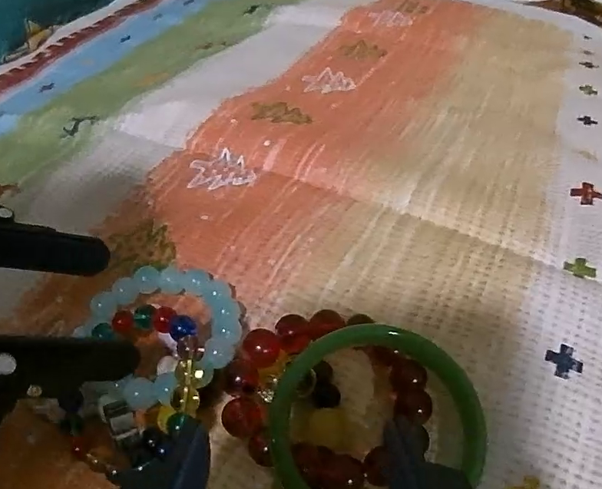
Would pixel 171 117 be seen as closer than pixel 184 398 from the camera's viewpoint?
No

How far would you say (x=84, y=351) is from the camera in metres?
0.134

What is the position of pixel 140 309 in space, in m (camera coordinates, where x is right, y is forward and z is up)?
(-0.062, 0.174, -0.024)

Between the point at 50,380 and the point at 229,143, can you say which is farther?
the point at 229,143

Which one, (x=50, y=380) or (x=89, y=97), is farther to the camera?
(x=89, y=97)

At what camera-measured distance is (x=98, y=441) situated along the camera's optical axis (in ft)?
0.476

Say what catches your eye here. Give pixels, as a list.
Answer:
- dark red bead bracelet (259, 347)
- green bangle (467, 401)

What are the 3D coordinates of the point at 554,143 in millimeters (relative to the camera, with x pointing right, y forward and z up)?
(162, 269, 70)

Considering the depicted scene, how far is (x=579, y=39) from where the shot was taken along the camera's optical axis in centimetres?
41.9

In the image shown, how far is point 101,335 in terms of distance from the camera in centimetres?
16.9

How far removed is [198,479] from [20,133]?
0.348 metres

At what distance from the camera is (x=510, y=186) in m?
0.237

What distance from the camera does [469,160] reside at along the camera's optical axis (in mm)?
255

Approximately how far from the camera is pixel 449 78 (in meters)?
0.335

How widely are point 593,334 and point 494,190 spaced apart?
9.6 centimetres

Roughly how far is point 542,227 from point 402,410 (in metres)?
0.125

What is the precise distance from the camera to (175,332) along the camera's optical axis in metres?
0.159

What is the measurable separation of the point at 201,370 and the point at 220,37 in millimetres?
363
